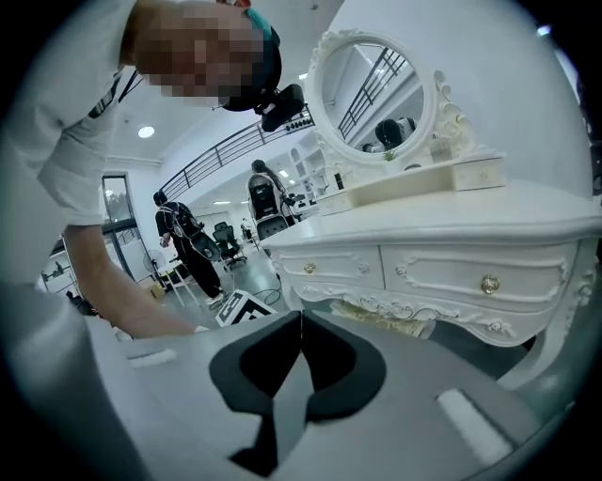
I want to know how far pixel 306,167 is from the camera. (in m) 2.27 m
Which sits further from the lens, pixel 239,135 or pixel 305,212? pixel 239,135
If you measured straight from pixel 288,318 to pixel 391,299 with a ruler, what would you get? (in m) 0.30 m
